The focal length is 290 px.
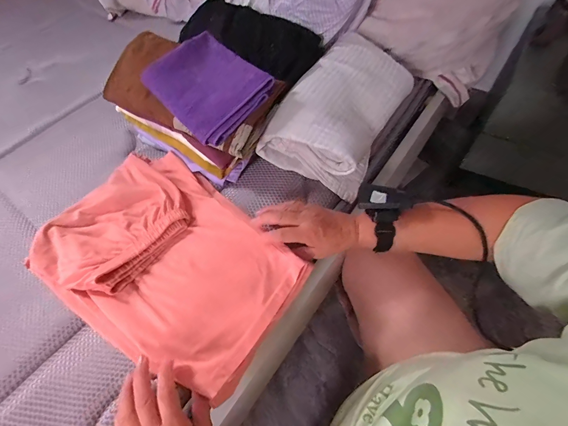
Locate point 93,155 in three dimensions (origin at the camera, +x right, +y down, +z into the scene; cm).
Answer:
(-37.0, -11.3, 55.9)

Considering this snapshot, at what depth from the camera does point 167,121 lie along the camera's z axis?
1.467 ft

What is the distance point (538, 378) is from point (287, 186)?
36.9 cm

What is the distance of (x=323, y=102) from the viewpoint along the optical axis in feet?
1.468

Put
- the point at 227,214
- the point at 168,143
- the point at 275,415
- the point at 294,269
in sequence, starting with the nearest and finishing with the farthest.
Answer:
the point at 294,269 < the point at 227,214 < the point at 168,143 < the point at 275,415

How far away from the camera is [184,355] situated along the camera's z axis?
1.173 feet

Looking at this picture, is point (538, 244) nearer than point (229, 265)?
Yes

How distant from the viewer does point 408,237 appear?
1.368 feet

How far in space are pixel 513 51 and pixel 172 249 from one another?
36.86 inches

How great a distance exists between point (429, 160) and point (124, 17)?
0.956 m

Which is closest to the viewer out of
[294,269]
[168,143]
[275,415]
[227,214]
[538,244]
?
[538,244]

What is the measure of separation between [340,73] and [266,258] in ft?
1.062

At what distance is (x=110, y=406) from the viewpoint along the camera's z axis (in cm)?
34.1

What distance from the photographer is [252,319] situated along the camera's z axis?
38.7 cm

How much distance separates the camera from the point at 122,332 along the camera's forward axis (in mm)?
368

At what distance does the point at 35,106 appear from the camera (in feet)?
2.176

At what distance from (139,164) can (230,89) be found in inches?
8.33

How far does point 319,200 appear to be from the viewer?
0.478 metres

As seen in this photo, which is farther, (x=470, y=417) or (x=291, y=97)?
(x=291, y=97)

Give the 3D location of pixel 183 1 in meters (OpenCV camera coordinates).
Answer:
(-0.262, -0.548, 0.747)

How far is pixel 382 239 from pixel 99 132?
1.836 feet

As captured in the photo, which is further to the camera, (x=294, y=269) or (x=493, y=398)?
(x=294, y=269)

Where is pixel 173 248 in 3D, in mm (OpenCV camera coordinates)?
(-167, 53, 437)
